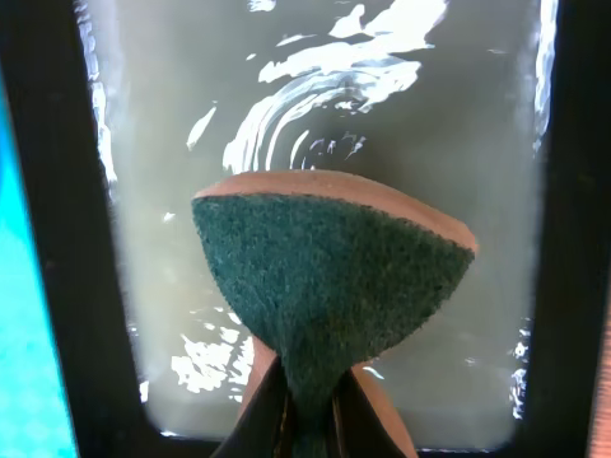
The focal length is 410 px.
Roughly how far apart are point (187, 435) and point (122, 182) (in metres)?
0.125

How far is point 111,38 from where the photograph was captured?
0.518ft

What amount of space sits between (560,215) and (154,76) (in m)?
0.158

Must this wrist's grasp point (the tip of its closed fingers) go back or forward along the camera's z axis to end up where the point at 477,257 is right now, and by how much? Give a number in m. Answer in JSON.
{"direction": "forward", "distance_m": 0.068}

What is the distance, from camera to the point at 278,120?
15.9cm

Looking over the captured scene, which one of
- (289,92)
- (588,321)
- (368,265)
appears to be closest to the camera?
(368,265)

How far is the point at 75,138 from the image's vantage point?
0.516 feet

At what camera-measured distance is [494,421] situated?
179mm

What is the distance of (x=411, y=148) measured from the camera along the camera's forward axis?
0.156m

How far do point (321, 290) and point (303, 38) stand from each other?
11.0 centimetres

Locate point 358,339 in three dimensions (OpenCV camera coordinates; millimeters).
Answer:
(10, 21, 79)

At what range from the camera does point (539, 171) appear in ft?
0.498

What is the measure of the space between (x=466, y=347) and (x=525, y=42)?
12.0 centimetres

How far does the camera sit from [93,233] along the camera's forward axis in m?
0.167

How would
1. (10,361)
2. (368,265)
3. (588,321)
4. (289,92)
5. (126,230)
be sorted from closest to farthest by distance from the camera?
(368,265) → (588,321) → (289,92) → (126,230) → (10,361)

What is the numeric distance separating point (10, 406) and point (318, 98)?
0.702 ft

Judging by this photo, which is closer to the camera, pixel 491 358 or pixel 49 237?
pixel 49 237

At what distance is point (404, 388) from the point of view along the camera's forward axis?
0.181 meters

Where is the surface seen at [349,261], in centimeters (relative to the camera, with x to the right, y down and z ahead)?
(0.8, 0.6, 7.6)

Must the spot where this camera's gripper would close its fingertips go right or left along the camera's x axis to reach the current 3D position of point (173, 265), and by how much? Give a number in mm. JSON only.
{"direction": "left", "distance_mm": 57}

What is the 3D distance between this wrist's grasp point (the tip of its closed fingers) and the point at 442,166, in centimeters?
9.9

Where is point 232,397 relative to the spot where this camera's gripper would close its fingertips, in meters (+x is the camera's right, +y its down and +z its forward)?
(-0.035, 0.044, 0.098)

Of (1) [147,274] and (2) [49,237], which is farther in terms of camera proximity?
(1) [147,274]

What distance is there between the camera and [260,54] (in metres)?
0.154

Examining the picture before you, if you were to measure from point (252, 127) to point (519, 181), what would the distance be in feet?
0.341

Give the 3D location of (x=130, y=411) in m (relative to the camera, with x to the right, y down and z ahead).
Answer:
(-0.081, 0.084, 0.190)

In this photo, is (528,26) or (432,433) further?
(432,433)
